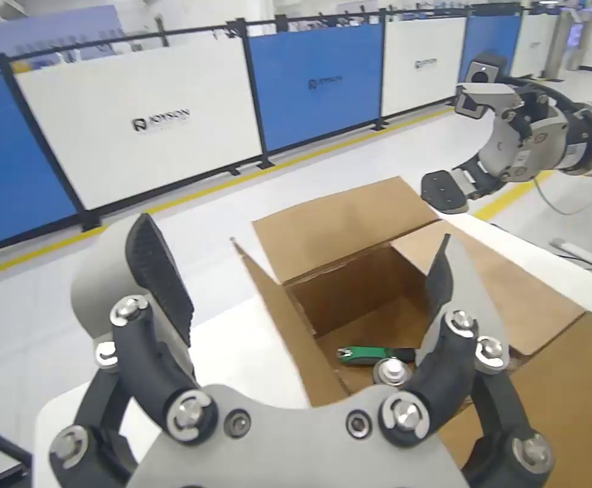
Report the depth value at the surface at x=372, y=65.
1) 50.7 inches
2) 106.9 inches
2

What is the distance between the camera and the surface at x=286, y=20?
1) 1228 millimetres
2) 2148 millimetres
2

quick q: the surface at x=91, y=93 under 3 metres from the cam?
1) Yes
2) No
1

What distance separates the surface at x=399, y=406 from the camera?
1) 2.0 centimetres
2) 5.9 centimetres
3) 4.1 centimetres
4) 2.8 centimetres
2

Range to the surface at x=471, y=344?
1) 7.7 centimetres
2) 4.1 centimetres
1

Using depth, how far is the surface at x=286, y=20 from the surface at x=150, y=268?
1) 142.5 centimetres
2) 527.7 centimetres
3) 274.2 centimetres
3

